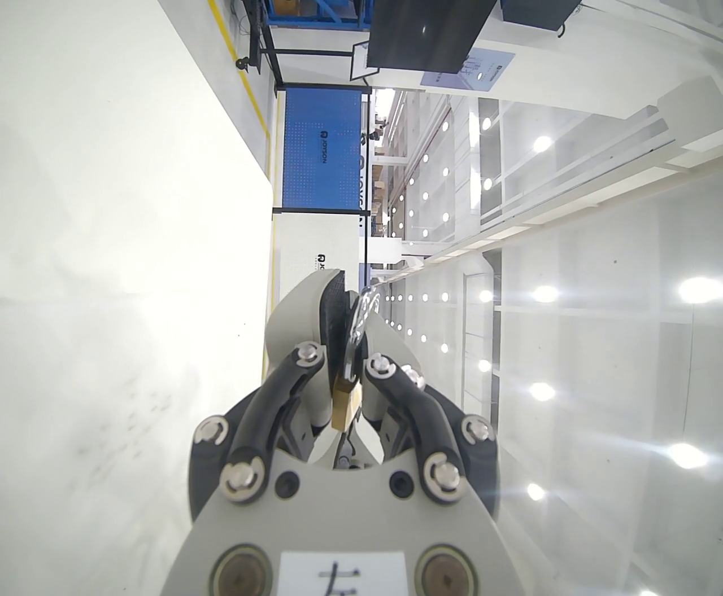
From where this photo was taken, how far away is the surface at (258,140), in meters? 2.498 m.
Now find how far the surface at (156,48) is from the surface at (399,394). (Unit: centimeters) 33.4 cm.
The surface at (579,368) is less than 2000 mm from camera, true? No.
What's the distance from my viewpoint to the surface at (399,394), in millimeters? 83 mm.
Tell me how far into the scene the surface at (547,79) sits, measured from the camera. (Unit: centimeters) 252.2 cm.
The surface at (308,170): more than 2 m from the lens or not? Yes.
